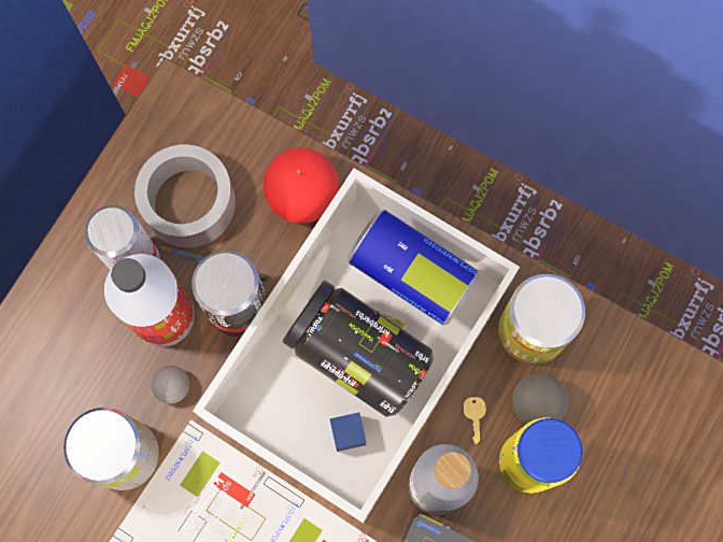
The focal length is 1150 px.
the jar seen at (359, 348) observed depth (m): 1.11
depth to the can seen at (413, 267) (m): 1.14
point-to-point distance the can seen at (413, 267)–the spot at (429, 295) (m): 0.03
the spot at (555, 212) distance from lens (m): 1.91
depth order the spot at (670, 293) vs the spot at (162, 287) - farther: spot at (670, 293)
